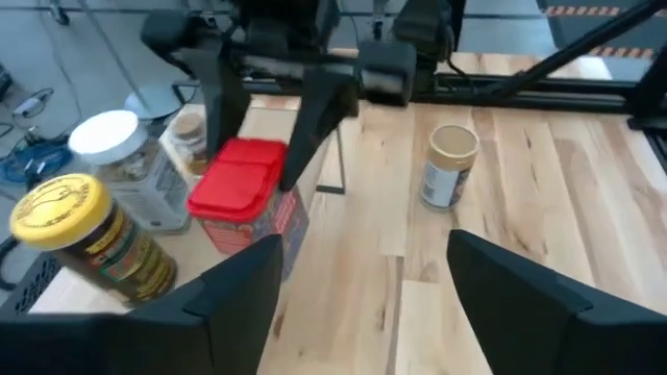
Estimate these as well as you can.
Work out how far the point at [199, 294] is from the camera's viewpoint. [cm] Return JSON.
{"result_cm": 6.6}
Figure out whether the point at [93, 31] or the point at [229, 183] is nearer the camera. Return JSON.
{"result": "point at [229, 183]"}
From where this photo was taken, how far away is the point at [85, 52]? [cm] Return JSON.
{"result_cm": 234.7}
Say how far the point at [385, 356] is from the point at [93, 31]. [cm] Return JSON.
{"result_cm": 321.3}
For the log: distance between the point at [547, 318] and the point at [229, 183]? [cm] Return JSON.
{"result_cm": 17.2}
From this vantage point, how far off is the point at [314, 100]? [cm] Return JSON.
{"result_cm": 20.7}
